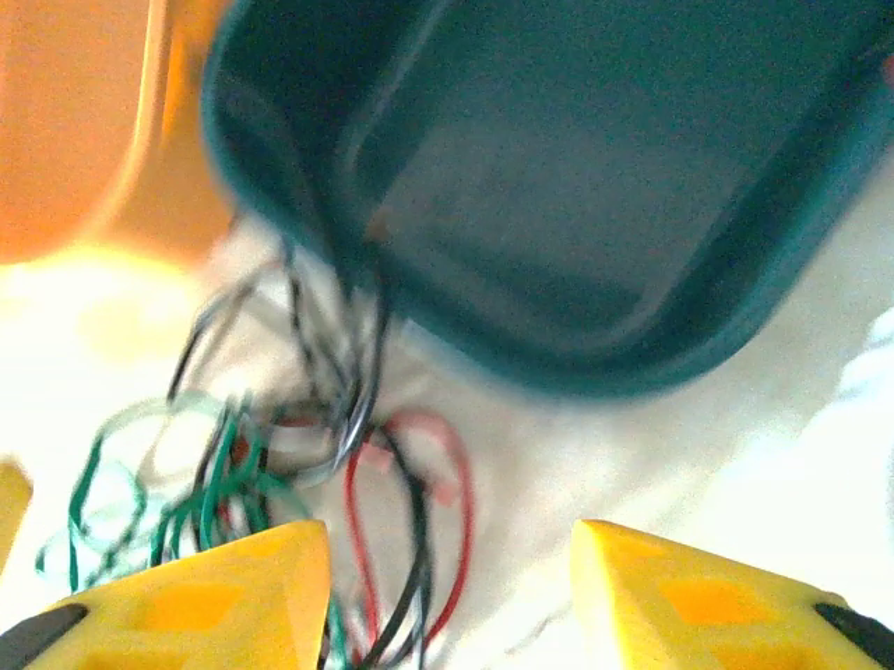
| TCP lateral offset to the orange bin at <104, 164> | Left: 15cm. |
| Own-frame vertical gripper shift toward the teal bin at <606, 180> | Up. |
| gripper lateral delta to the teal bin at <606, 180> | Right: 5cm. |
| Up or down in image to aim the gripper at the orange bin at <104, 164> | Up. |
